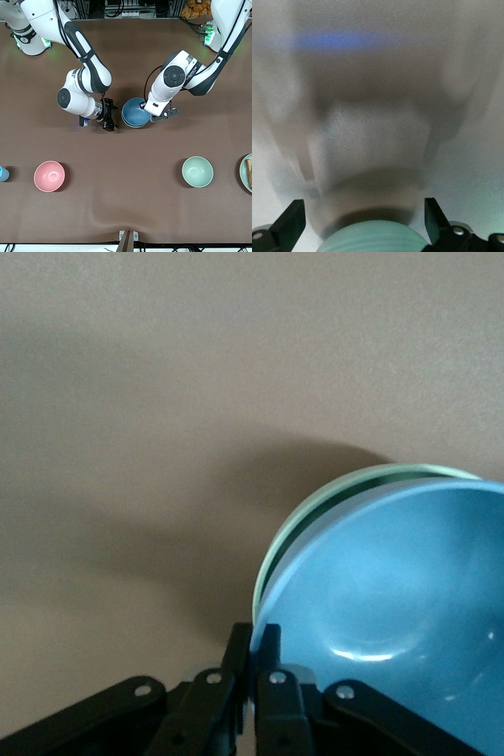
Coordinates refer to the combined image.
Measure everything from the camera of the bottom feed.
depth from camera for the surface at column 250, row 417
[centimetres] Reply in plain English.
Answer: The z-distance from the camera to the surface at column 250, row 417 is 20.6 cm.
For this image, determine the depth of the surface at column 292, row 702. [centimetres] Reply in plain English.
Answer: The estimated depth of the surface at column 292, row 702 from the camera is 10.4 cm.
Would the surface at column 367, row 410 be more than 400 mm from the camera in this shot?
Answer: No.
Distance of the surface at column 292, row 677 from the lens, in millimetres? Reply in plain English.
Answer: From the lens, the surface at column 292, row 677 is about 118 mm away.
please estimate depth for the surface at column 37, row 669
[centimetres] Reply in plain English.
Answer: Relative to the camera, the surface at column 37, row 669 sits at a depth of 25.2 cm.
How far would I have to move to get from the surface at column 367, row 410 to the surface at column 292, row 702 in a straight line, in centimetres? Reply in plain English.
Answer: The surface at column 292, row 702 lies at a distance from the surface at column 367, row 410 of about 14.9 cm.
